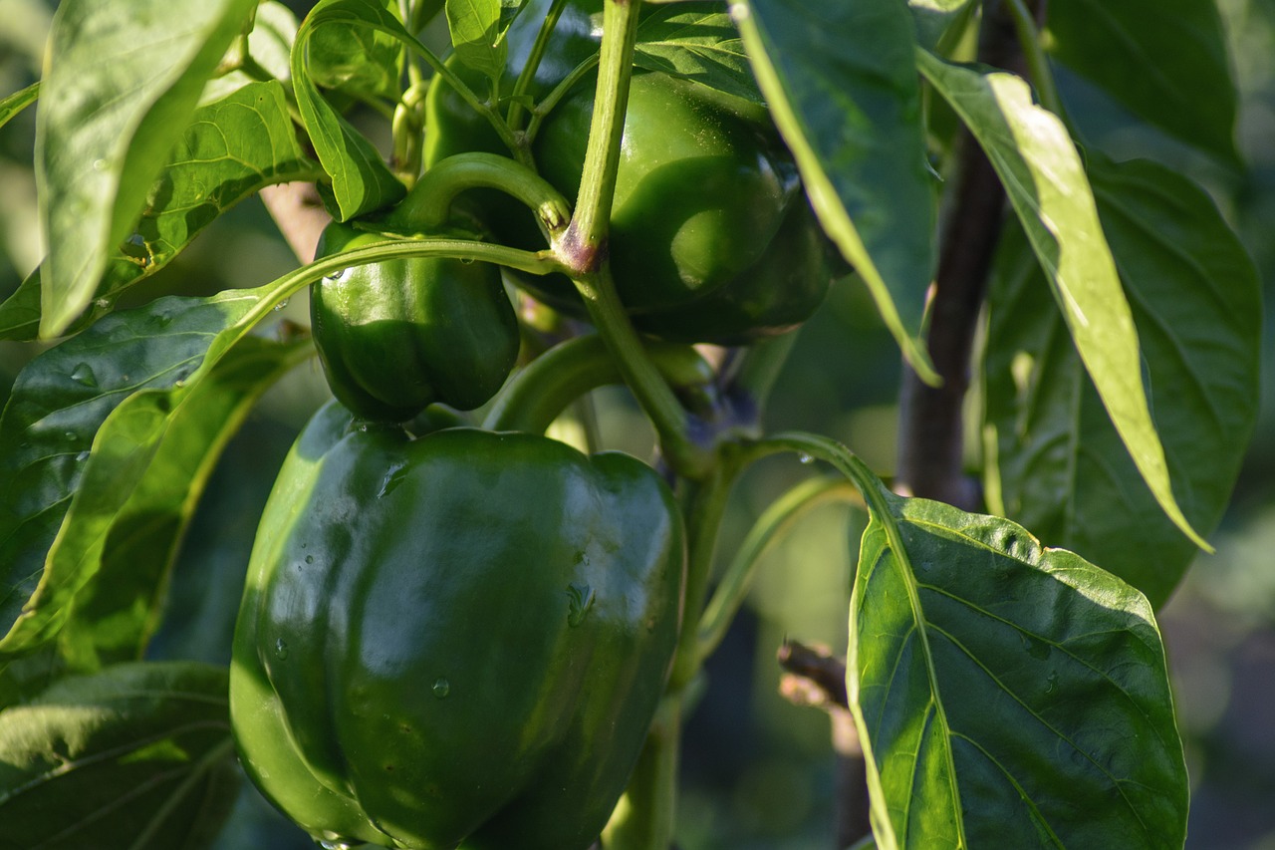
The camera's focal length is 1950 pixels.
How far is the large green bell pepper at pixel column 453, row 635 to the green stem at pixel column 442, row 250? 7.4 cm.
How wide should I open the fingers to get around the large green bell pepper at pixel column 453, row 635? 9.8 cm.
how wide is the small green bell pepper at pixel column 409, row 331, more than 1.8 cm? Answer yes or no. Yes.
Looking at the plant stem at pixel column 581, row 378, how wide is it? 1.2 cm.
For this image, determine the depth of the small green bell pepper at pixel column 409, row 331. 37.5 cm.
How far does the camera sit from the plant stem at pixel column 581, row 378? 42.5 cm.
